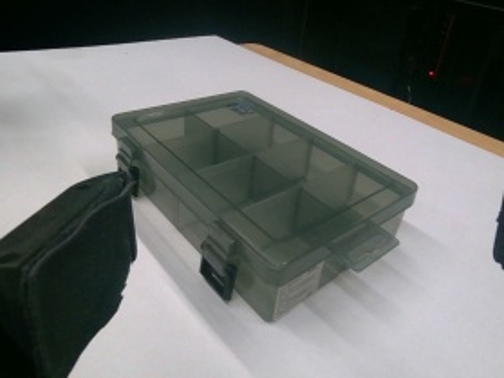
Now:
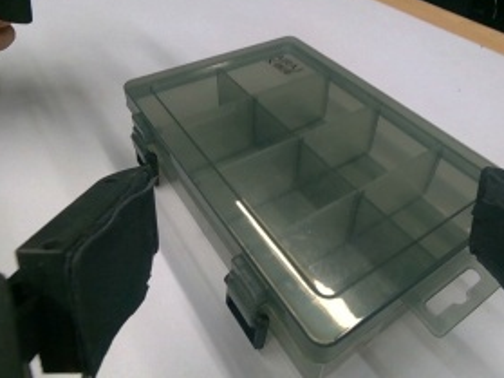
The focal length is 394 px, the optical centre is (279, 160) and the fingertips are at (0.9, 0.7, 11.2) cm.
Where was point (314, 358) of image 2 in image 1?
[274, 283]
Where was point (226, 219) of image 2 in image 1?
[203, 198]
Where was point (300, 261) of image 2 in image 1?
[260, 222]
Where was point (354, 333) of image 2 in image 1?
[301, 260]
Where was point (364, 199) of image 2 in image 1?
[303, 192]
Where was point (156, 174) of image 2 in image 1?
[133, 181]
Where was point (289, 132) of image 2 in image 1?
[246, 152]
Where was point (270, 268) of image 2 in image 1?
[239, 224]
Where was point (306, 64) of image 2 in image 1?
[255, 109]
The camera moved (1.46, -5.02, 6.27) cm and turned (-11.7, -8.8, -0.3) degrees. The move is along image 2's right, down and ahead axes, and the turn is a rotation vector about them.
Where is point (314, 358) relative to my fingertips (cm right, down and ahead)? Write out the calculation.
In image 1: (274, 283)
Lens distortion: small
Corrected for the turn = (274, 283) rotated by (11.7, 8.8, 0.3) degrees = (334, 200)
Shift in y = 200 - 358 = -158 px
Pixels from centre = 200 - 160 = 40 px
Depth = (focal length × move down - pixels from centre × move ahead) / shift = (394 × (-5.02) - 40 × 6.27) / (-158) = (-1977.88 - 250.8) / (-158) = -2228.68 / (-158) = 14.1 cm
Right of the camera = (x - centre x) × depth / focal length = (314 - 279) × 14.1 / 394 = 1.3 cm
Down from the camera = (y - centre y) × depth / focal length = (358 - 160) × 14.1 / 394 = 7.1 cm
From the fingertips = (right, down, depth) - fingertips = (1.3, 7.1, 14.1) - (0.9, 0.7, 11.2) = (0.4, 6.4, 2.9) cm
If I closed now, would that point be between the fingertips? no
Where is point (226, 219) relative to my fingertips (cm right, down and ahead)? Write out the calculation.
In image 1: (203, 198)
Lens distortion: small
Corrected for the turn = (203, 198) rotated by (11.7, 8.8, 0.3) degrees = (265, 117)
Shift in y = 117 - 219 = -102 px
Pixels from centre = 117 - 160 = -43 px
Depth = (focal length × move down - pixels from centre × move ahead) / shift = (394 × (-5.02) - (-43) × 6.27) / (-102) = (-1977.88 - (-269.61)) / (-102) = -1708.27 / (-102) = 16.7 cm
Right of the camera = (x - centre x) × depth / focal length = (226 - 279) × 16.7 / 394 = -2.2 cm
Down from the camera = (y - centre y) × depth / focal length = (219 - 160) × 16.7 / 394 = 2.5 cm
From the fingertips = (right, down, depth) - fingertips = (-2.2, 2.5, 16.7) - (0.9, 0.7, 11.2) = (-3.1, 1.8, 5.5) cm
If I closed now, would that point be between the fingertips? no
